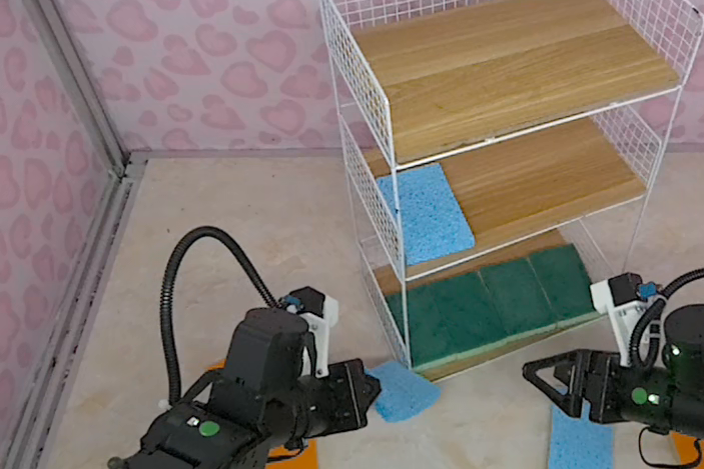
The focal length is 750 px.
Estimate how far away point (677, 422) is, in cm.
68.7
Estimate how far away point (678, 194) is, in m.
1.19
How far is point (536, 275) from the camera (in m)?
1.05
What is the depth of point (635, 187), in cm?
84.5
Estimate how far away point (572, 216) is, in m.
0.82
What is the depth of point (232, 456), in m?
0.58
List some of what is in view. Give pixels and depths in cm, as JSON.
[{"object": "blue sponge", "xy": [433, 220], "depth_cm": 80.4}, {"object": "white wire wooden shelf rack", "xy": [494, 98], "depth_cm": 70.0}]
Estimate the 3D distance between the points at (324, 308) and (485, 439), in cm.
29.3
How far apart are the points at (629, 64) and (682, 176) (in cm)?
52.0
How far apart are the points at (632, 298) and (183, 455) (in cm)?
43.4
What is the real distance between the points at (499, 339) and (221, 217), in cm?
47.8
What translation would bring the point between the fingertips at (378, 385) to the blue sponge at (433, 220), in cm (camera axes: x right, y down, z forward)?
6.1, -18.1, -1.8
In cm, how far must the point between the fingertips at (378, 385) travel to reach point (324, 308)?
11.7
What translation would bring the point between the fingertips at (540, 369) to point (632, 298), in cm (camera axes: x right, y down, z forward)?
8.2, -8.4, -6.5
